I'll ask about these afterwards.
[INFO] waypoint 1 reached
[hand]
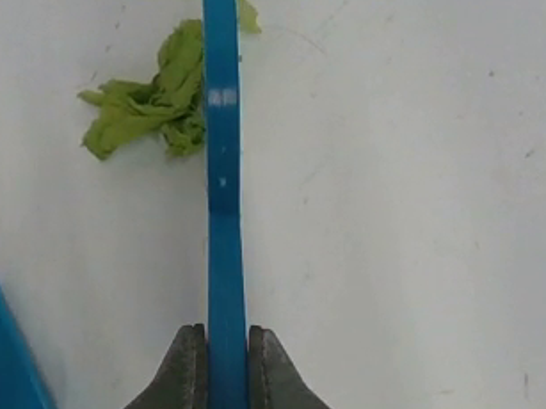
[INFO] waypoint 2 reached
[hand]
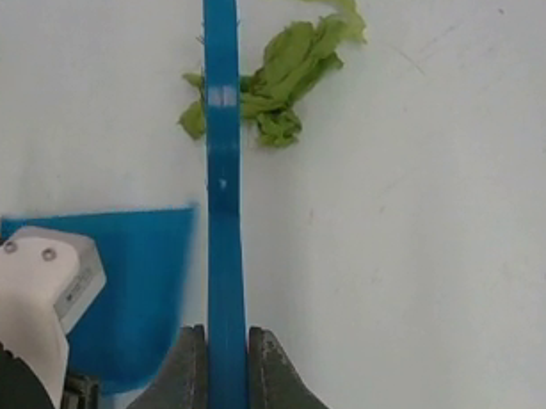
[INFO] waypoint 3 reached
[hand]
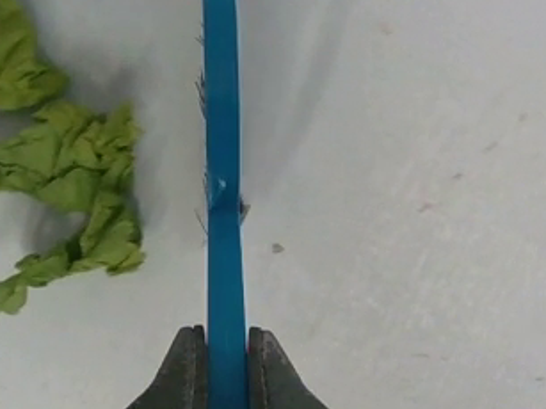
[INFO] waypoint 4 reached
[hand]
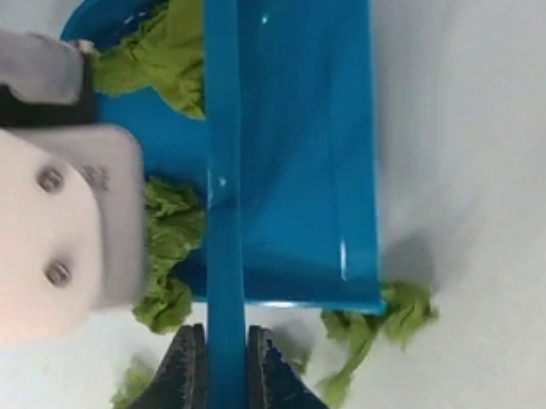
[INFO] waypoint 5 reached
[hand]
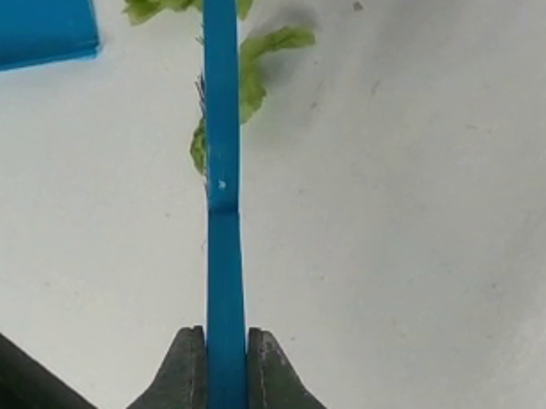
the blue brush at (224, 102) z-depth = 16.0 centimetres
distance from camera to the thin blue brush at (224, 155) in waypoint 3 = 15.5 centimetres
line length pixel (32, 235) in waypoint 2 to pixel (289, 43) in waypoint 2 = 19.4 centimetres
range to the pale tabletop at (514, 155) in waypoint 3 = 25.3 centimetres
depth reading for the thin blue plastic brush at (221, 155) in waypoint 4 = 14.3 centimetres
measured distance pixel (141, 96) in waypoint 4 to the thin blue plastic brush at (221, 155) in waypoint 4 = 12.4 centimetres
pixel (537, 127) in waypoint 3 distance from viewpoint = 25.1 centimetres
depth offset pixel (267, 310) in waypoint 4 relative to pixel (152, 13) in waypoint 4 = 5.5 centimetres
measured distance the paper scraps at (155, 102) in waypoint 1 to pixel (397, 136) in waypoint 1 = 13.4 centimetres
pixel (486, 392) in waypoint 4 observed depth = 27.6 centimetres
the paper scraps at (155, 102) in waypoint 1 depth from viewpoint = 38.2 centimetres
